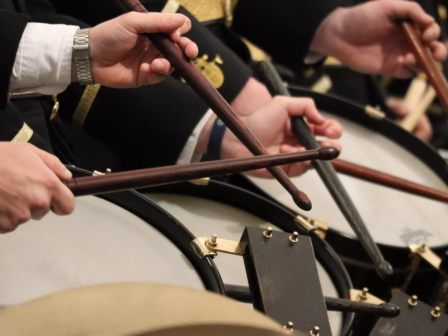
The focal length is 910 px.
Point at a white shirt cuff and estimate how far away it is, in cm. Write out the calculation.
Position in the image: (43, 59)
Edges: (28, 91), (60, 24)
Span in the image = √((60 - 28)² + (91 - 24)²) = 74 px
Physical span ≈ 8.1 cm
Depth = focal length · physical span / span in the image = 910 · 8.1 / 74 = 99.6 cm
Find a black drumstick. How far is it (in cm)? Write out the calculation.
Position in the image: (327, 175)
Edges: (260, 62), (389, 280)
Span in the image = √((389 - 260)² + (280 - 62)²) = 253 px
Physical span ≈ 30.5 cm
Depth = focal length · physical span / span in the image = 910 · 30.5 / 253 = 109.7 cm
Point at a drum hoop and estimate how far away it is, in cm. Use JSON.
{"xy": [400, 140], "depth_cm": 138.5}
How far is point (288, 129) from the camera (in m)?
1.189
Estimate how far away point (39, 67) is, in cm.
98.6
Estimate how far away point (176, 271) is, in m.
0.926
